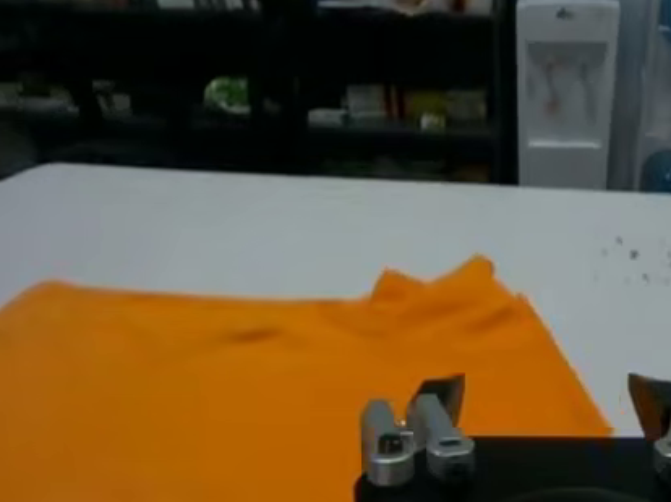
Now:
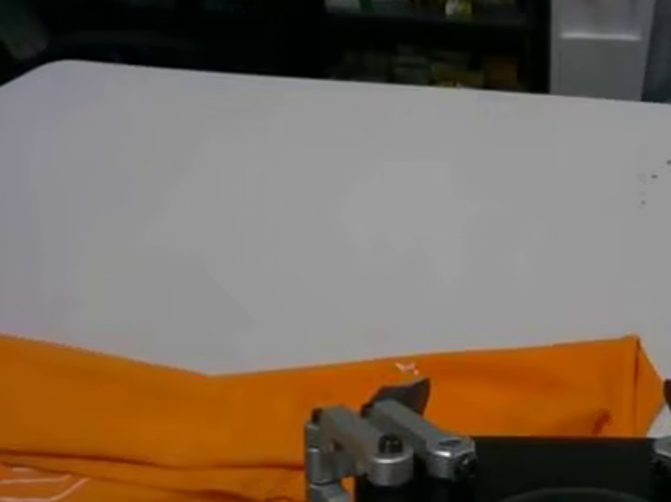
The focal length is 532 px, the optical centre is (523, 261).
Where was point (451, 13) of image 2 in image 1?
[426, 126]
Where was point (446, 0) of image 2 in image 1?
[421, 115]
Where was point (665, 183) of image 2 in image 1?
[616, 258]
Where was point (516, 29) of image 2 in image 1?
[486, 139]
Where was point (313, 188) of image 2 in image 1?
[288, 269]
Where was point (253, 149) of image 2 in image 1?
[232, 237]
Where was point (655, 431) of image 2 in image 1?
hidden
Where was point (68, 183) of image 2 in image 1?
[47, 270]
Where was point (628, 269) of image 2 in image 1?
[584, 332]
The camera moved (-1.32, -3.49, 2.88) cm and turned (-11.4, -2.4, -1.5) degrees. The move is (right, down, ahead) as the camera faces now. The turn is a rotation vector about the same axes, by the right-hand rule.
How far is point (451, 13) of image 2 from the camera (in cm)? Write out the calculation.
In image 1: (426, 126)
Lens distortion: small
With the camera's turn undone = (426, 126) rotated by (11.4, 2.4, 1.5) degrees = (448, 5)
Disparity in y = 5 - 13 = -8 px, too small to triangulate
Depth by eye ≈ 169.1 cm
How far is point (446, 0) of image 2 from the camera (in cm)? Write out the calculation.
In image 1: (421, 115)
Lens distortion: small
With the camera's turn undone = (421, 115) rotated by (11.4, 2.4, 1.5) degrees = (442, -8)
Disparity in y = -8 - 0 = -8 px, too small to triangulate
Depth by eye ≈ 179.2 cm
